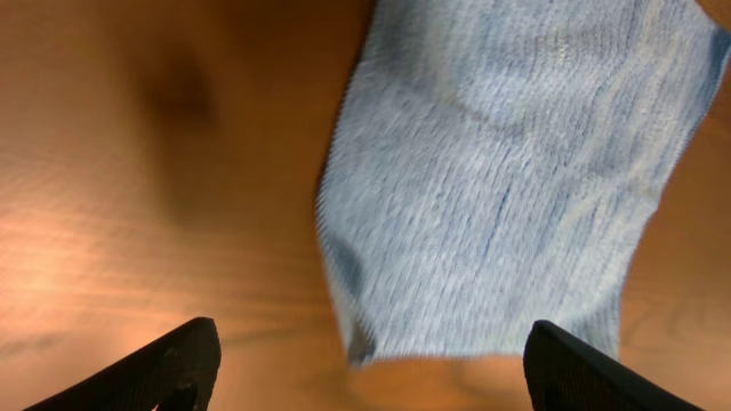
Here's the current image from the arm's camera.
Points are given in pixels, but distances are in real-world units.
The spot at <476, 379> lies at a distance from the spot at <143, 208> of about 25.7 cm.
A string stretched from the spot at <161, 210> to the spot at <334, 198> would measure 7.6 cm.
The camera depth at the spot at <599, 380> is 6.6 cm.
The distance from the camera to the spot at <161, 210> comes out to 15.0 cm.
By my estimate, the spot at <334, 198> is 18.4 cm from the camera.
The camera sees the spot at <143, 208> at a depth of 14.7 cm.
